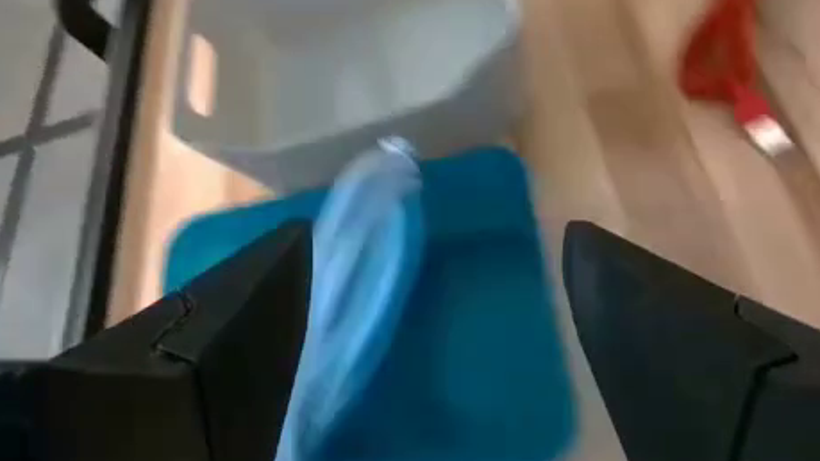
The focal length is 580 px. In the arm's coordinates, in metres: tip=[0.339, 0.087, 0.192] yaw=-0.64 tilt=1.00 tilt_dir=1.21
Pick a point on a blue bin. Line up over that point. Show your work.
Blue bin: at (481, 313)
Spot straight below the gripper: (591, 418)
Error right in the image ≈ -0.043 m
Error up in the image ≈ 0.051 m
Image right, in the arm's axes = (cos(yaw), sin(yaw)) = (cos(-0.64), sin(-0.64)) = (0.802, -0.597)
Image up, in the arm's axes = (-sin(yaw), cos(yaw)) = (0.597, 0.802)
Move = error right · image right + error up · image up = -0.043 · (0.802, -0.597) + 0.051 · (0.597, 0.802) = (-0.004, 0.067) m
New position = tip + move = (0.339, 0.087) + (-0.004, 0.067) = (0.335, 0.154) m
Distance to move = √((-0.004)² + 0.067²) = 0.067 m
Lined up before the move (within 0.02 m)? 0.067 ≥ 0.02, so no
